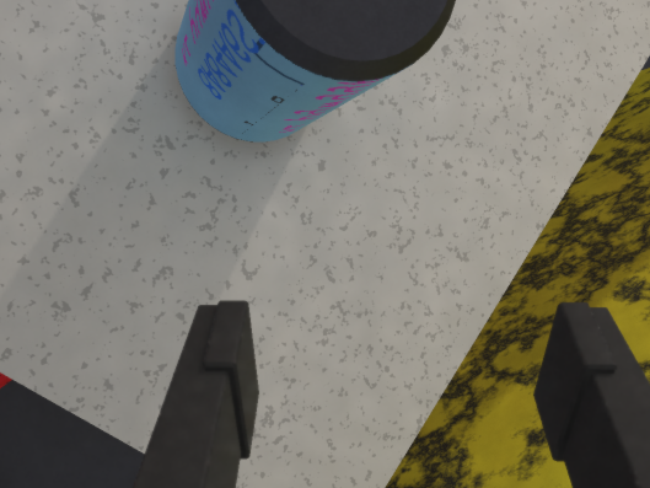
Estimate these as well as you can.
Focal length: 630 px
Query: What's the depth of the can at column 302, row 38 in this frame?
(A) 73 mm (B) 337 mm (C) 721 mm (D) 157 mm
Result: D
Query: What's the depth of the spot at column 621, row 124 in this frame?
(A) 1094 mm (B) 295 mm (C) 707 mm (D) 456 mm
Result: A
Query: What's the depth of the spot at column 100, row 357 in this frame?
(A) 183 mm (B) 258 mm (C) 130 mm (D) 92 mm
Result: B
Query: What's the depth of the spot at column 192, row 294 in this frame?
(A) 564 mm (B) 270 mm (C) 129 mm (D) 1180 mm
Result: B
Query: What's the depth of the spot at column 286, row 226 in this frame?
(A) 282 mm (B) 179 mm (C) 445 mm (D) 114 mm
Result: A
